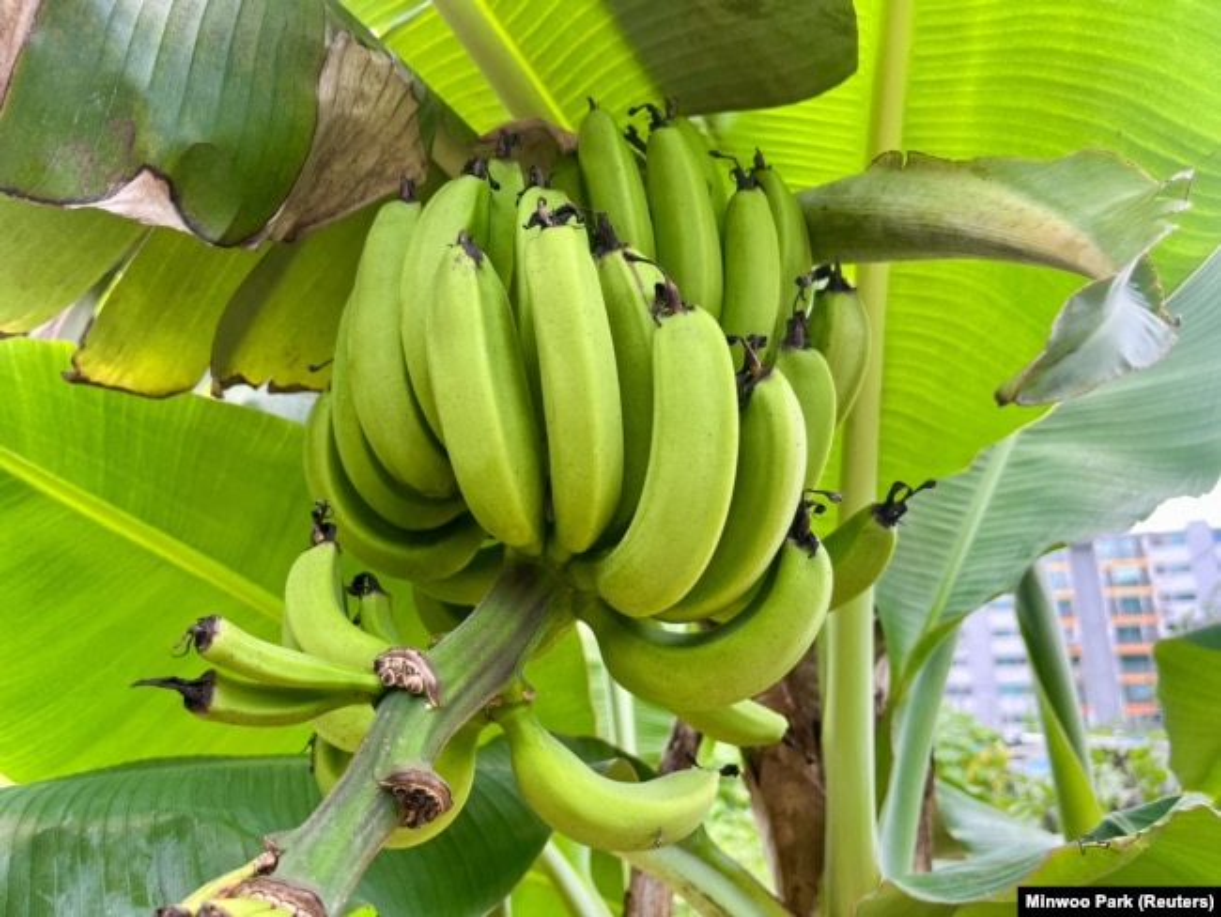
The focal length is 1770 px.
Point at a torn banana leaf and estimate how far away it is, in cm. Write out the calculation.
Location: (1024, 230)
Endpoints: (810, 188), (1163, 294)
Span in pixels = sqrt((1163 - 810)**2 + (294 - 188)**2) = 369 px
Physical span ~ 20.3 cm
Depth = focal length * physical span / span in pixels = 1770 * 20.3 / 369 = 97.4 cm
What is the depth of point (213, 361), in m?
1.192
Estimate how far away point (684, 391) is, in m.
0.862
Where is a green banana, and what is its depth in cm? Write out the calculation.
Location: (575, 378)
Endpoints: (560, 209), (590, 543)
Span in pixels = sqrt((590 - 560)**2 + (543 - 209)**2) = 335 px
Physical span ~ 16.6 cm
Depth = focal length * physical span / span in pixels = 1770 * 16.6 / 335 = 87.7 cm
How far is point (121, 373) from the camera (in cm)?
118.9
